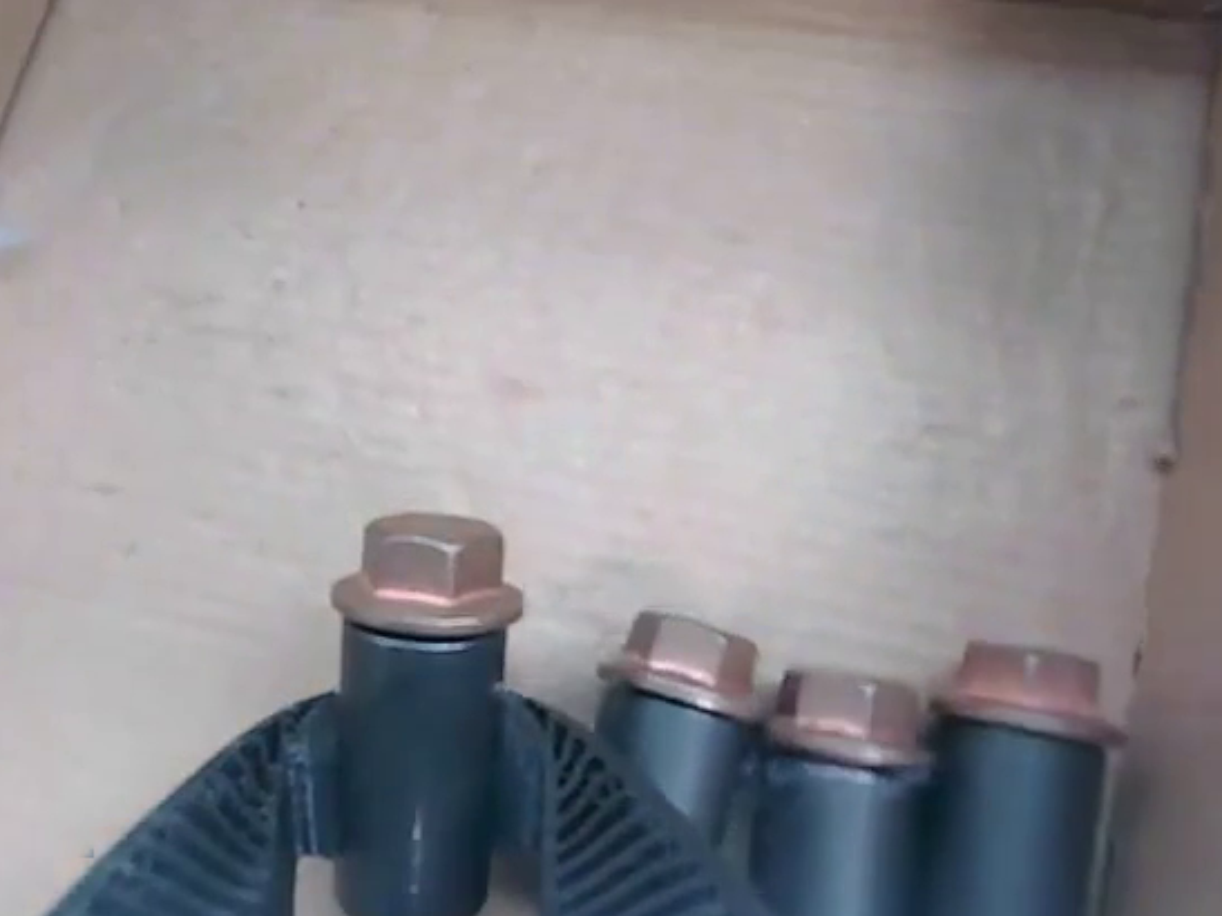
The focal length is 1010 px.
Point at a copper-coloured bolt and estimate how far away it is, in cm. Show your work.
Location: (673, 657)
Edge pixels: (626, 642), (754, 681)
Span in pixels = √((754 − 626)² + (681 − 642)²) = 134 px
Physical span ≈ 1.7 cm
Distance = focal length × physical span / span in pixels = 1010 × 1.7 / 134 = 12.8 cm
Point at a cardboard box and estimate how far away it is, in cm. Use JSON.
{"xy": [783, 307], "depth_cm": 15.4}
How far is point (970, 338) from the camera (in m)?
0.15
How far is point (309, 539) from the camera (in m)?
0.16
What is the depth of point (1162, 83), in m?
0.15
